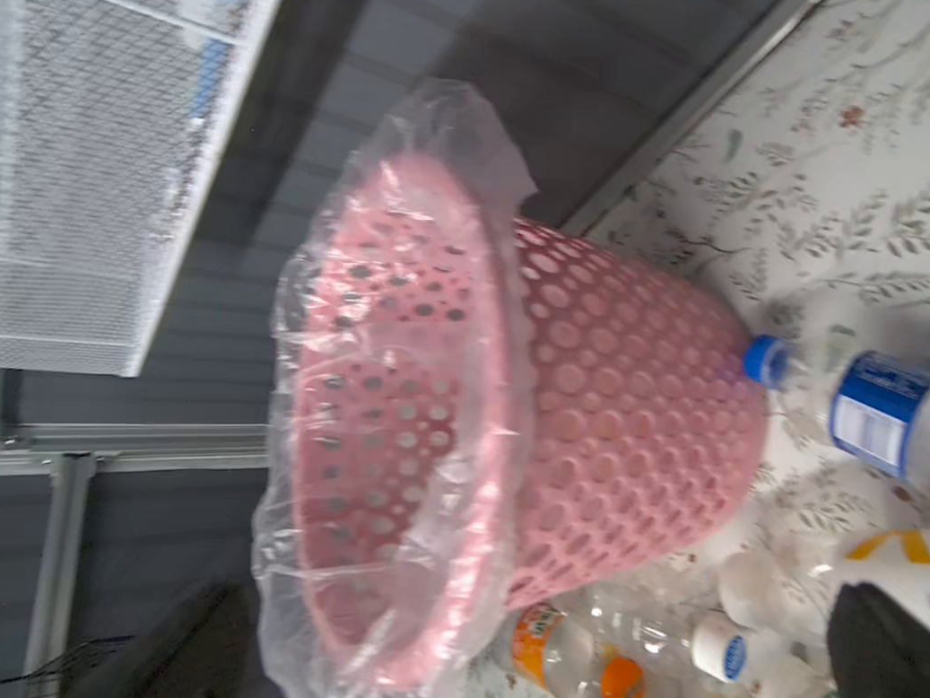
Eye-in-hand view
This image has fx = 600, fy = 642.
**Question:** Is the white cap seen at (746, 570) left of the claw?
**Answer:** no

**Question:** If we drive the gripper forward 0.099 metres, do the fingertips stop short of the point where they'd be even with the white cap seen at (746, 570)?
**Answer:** yes

